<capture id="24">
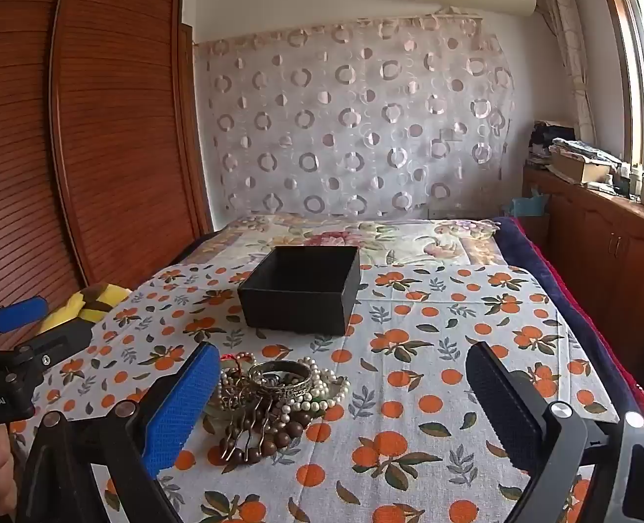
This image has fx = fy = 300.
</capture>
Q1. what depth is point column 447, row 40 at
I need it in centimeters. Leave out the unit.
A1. 154.5

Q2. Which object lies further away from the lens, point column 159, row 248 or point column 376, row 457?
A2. point column 159, row 248

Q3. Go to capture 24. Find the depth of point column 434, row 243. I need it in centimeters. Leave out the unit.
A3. 119.1

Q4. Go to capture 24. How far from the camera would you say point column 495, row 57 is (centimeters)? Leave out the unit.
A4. 151.0

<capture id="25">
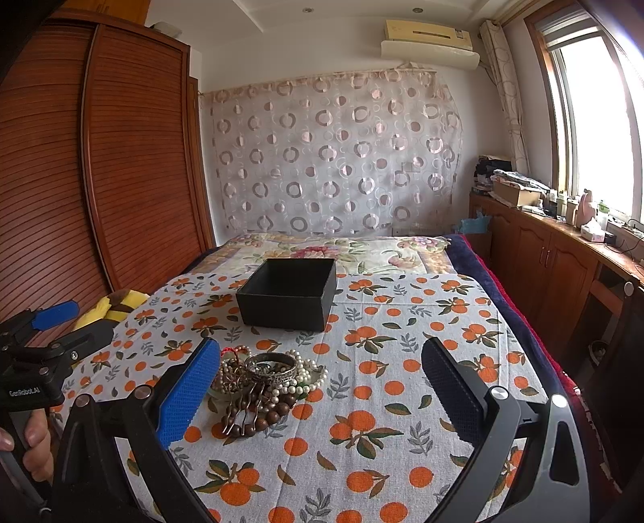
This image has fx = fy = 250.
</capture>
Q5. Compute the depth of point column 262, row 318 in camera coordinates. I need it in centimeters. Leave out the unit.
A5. 34.6

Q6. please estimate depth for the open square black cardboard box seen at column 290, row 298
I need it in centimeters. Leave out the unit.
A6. 32.0

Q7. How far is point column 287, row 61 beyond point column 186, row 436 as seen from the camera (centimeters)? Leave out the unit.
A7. 143.4

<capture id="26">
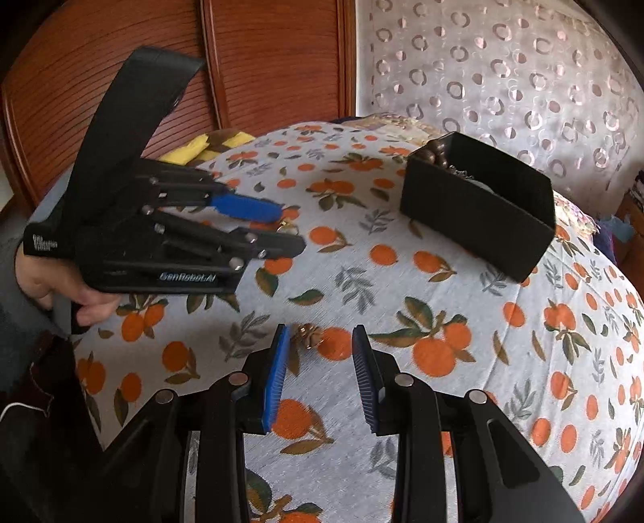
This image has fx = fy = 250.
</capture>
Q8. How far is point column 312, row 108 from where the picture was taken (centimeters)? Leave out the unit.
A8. 98.4

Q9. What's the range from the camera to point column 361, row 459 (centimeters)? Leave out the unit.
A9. 9.2

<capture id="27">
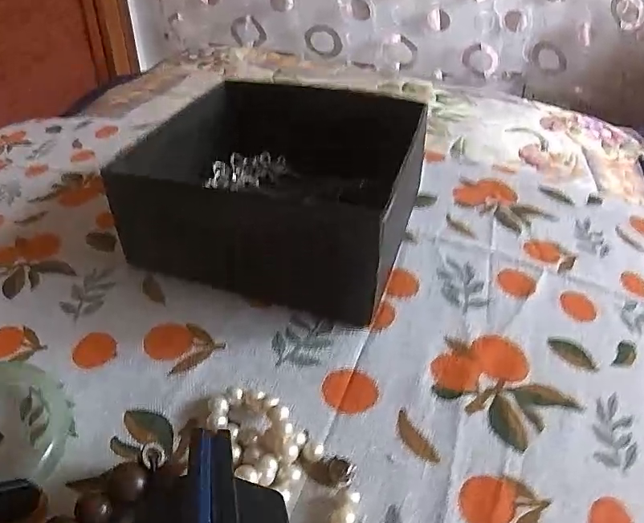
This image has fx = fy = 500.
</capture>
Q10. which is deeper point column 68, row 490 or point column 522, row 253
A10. point column 522, row 253

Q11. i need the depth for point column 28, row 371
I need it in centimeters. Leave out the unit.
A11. 17.4

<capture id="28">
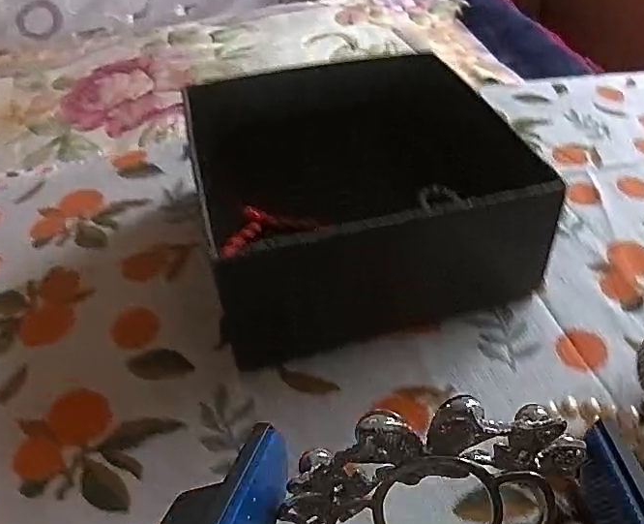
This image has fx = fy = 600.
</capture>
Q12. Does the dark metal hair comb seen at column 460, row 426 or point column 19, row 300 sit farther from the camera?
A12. point column 19, row 300

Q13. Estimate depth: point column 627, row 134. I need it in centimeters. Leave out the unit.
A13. 33.4

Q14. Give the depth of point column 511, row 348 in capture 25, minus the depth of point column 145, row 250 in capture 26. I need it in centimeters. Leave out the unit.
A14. 16.5

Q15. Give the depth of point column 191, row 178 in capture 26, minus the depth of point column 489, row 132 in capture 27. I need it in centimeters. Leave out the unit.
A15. -87.9

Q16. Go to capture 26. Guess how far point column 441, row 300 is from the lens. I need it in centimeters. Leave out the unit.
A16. 14.9

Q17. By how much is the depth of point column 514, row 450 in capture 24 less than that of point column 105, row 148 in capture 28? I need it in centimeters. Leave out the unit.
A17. 82.8

